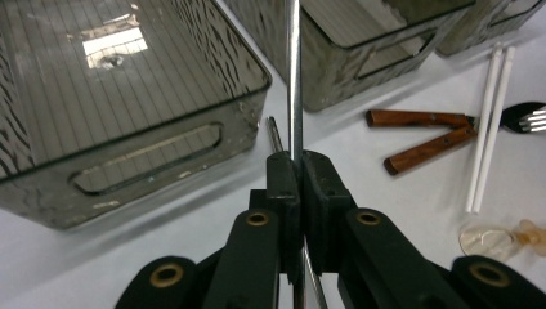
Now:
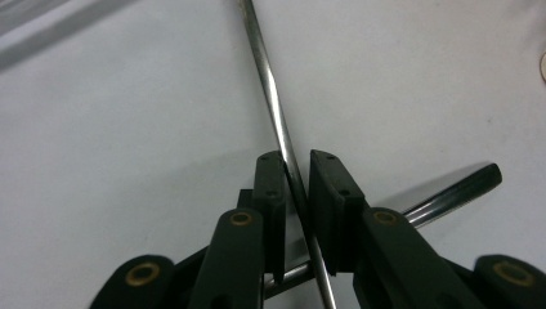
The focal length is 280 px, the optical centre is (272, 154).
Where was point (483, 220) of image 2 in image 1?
out of view
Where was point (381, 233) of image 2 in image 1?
on the gripper
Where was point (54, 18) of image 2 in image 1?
[186, 200]
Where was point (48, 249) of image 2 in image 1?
out of view
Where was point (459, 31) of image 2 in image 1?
[411, 218]
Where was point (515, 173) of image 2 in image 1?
out of view
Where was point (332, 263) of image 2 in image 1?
on the gripper
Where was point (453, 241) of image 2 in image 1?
out of view
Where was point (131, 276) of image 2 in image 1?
on the gripper
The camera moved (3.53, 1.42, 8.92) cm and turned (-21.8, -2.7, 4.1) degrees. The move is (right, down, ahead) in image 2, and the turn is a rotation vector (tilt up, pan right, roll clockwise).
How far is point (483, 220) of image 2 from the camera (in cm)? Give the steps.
Same point in image 1: out of view, so can't triangulate
Estimated depth ≈ 11.7 cm
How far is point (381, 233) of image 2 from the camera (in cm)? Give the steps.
Same point in image 1: it moves with the camera, so can't triangulate
Estimated depth ≈ 6.0 cm
